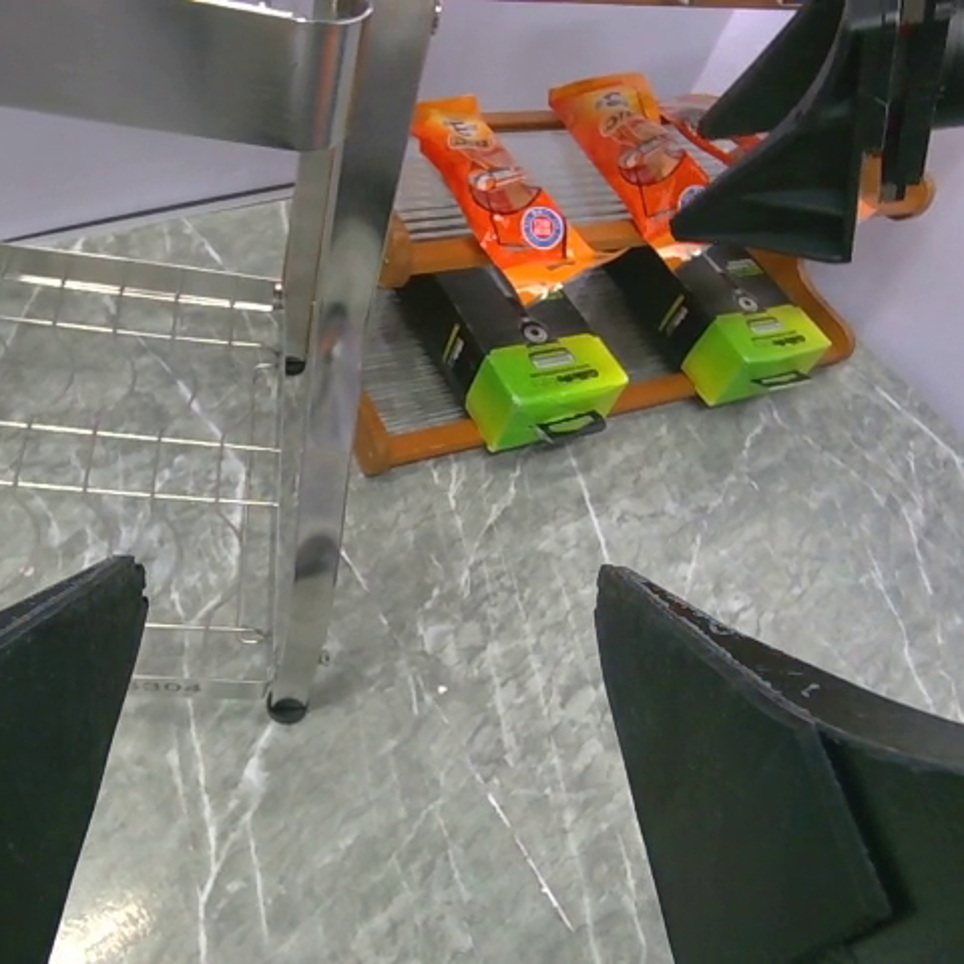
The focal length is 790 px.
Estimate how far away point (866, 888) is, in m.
0.062
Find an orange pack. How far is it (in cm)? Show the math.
Location: (609, 111)
Edge pixels: (608, 181), (674, 134)
Size in the image = √((674 - 608)² + (181 - 134)²) = 81 px
Actual size ≈ 5.3 cm
Distance from the camera = focal length × actual size / size in the image = 790 × 5.3 / 81 = 51.7 cm
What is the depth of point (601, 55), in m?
0.749
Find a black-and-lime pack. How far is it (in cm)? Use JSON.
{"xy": [734, 330], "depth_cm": 61.5}
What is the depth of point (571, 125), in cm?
56.3
